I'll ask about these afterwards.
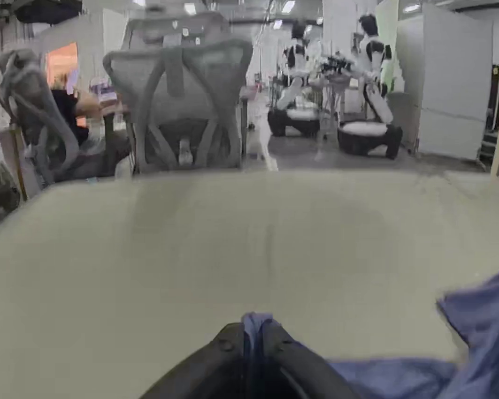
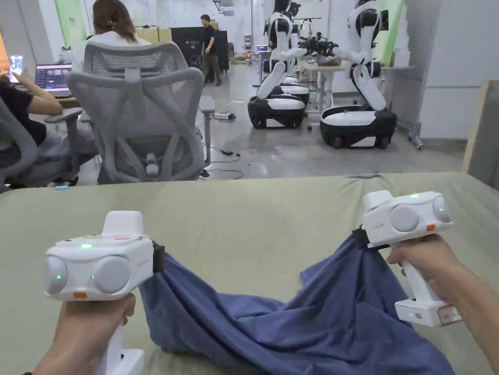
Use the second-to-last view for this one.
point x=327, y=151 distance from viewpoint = 290.2 centimeters
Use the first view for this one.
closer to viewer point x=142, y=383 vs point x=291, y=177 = point x=142, y=383
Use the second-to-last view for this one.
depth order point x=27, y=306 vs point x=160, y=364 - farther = point x=27, y=306
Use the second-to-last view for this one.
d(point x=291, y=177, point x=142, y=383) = 71.8 centimeters
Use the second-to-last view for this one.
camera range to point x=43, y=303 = 36.6 centimeters
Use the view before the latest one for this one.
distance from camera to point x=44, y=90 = 94.8 centimeters
